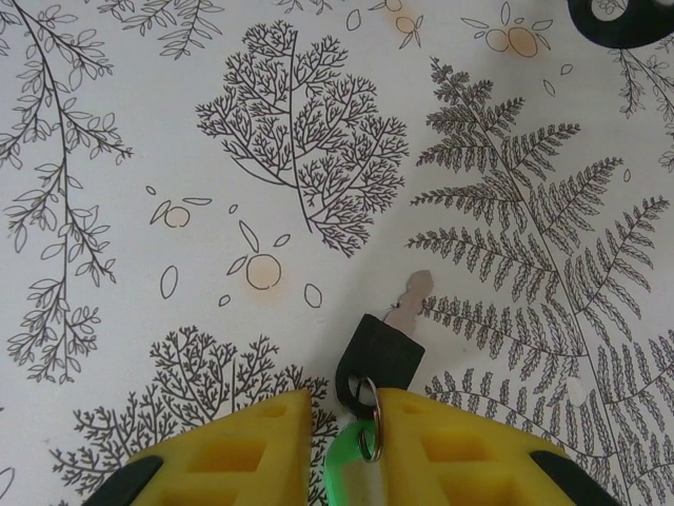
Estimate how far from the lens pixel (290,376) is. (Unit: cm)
10 cm.
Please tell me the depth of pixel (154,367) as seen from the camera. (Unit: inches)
4 in.
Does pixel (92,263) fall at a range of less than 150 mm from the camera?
Yes.
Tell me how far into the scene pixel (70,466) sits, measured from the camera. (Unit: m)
0.08 m.
